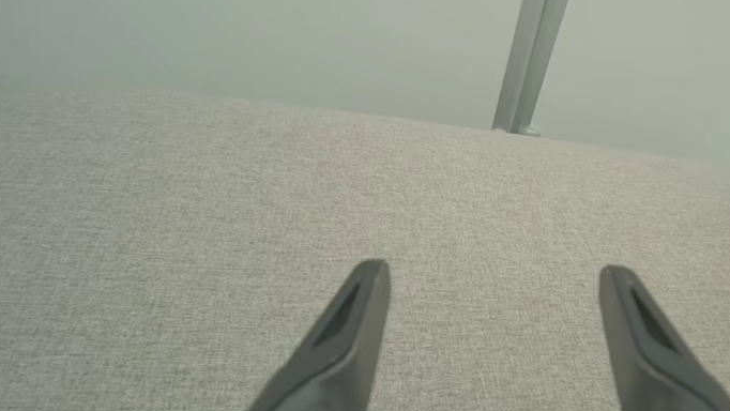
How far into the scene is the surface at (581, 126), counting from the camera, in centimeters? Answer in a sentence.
In this image, the depth of the surface at (581, 126) is roughly 77.4 centimeters.
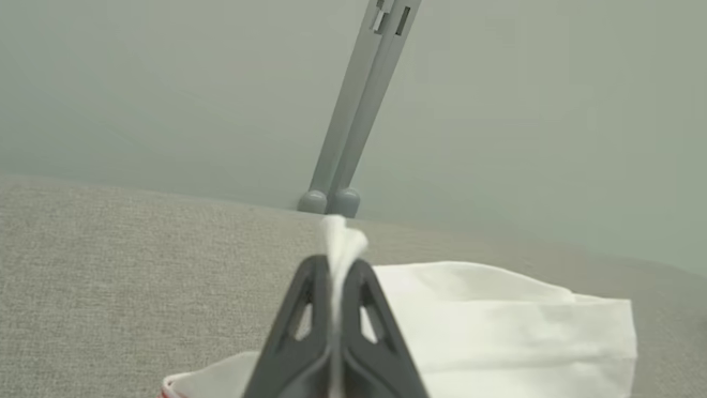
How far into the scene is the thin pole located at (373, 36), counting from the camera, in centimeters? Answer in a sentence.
In this image, the depth of the thin pole located at (373, 36) is roughly 63.9 centimeters.
